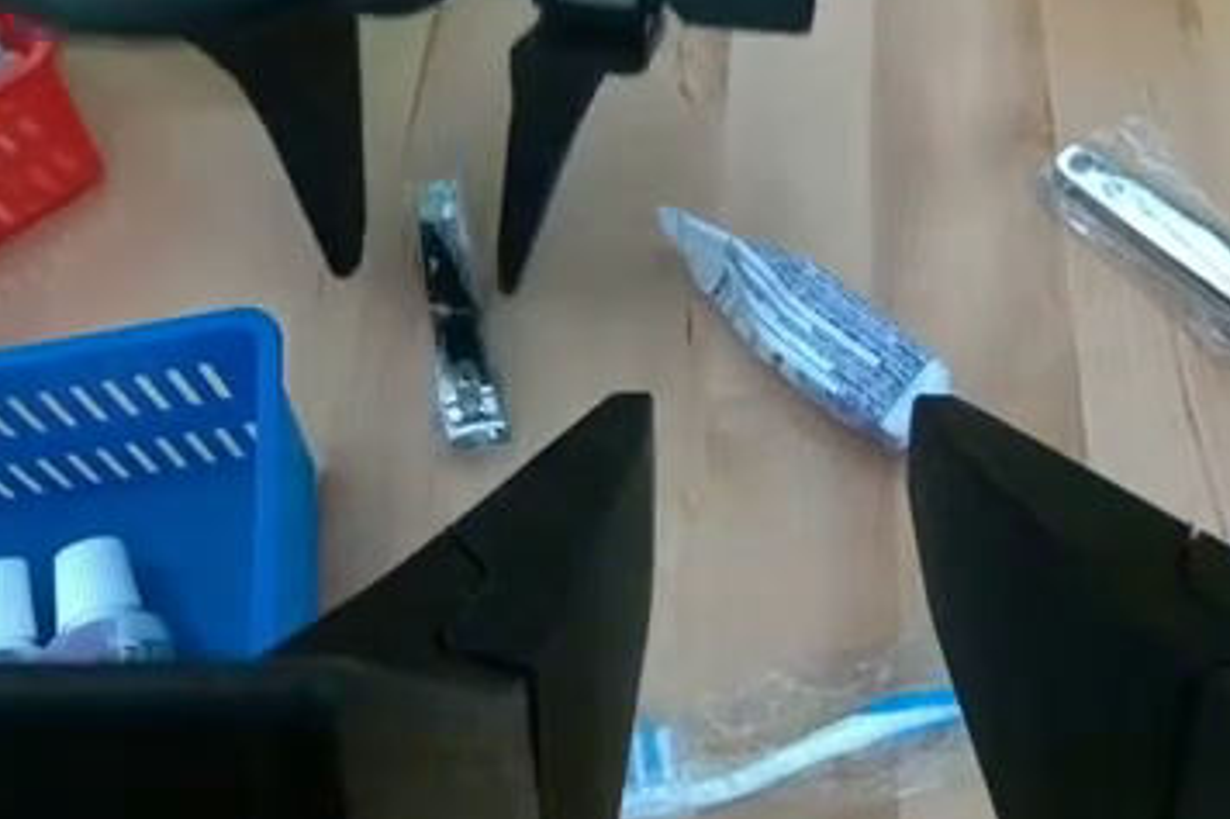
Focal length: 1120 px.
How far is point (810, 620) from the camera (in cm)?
25.2
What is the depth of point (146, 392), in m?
0.25
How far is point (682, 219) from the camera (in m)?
0.28
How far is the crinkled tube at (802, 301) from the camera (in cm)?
27.2
